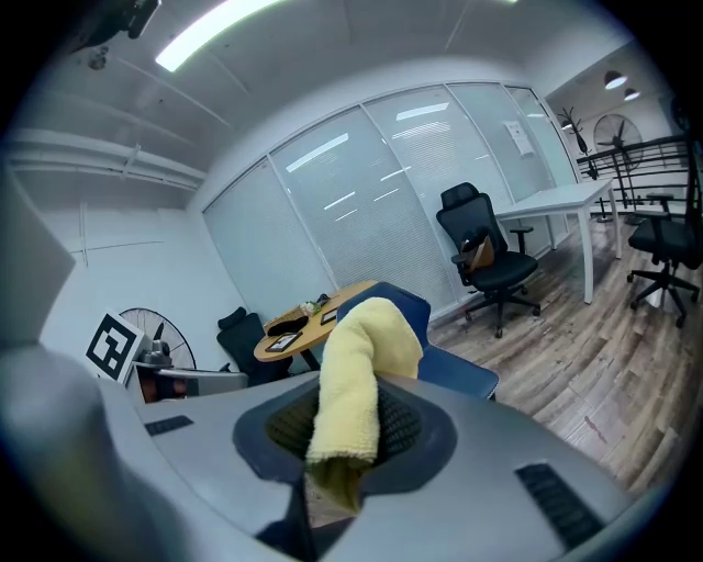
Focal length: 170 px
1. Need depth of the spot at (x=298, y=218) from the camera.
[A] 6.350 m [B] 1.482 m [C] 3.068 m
B
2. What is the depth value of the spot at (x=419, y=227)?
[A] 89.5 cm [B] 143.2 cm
B
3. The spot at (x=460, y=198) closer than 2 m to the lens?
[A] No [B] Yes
B
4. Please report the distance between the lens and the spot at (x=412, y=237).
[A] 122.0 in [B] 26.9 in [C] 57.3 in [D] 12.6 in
C
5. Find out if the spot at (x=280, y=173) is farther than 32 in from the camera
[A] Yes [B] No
A
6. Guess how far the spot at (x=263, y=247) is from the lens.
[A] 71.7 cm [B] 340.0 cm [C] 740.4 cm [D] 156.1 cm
D
